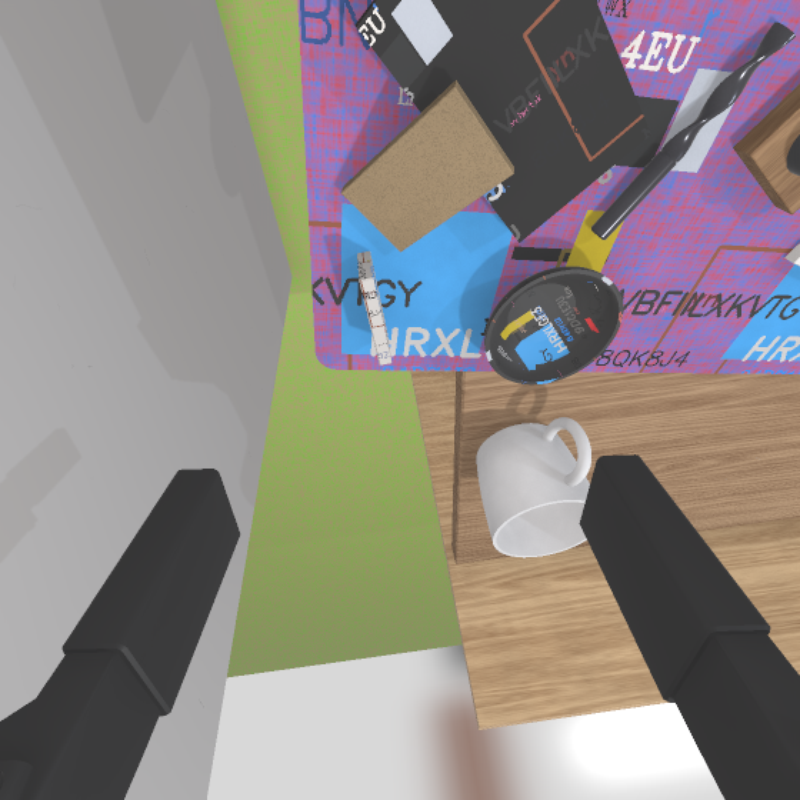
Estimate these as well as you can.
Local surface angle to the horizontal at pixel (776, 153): 0 deg
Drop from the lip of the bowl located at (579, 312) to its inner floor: 0.9 in
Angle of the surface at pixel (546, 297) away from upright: 90 deg
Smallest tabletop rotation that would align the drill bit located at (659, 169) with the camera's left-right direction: 58 deg
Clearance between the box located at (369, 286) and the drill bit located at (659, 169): 5.4 in
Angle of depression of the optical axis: 46 deg
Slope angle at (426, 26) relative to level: 0 deg
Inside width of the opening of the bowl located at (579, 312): 3.5 in
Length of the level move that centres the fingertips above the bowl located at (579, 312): 5.7 in
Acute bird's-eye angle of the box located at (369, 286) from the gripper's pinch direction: 83 deg
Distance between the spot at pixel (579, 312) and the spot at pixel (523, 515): 8.4 in
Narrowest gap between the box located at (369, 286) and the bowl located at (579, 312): 2.6 in
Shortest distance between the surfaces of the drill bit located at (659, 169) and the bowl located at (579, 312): 0.7 in
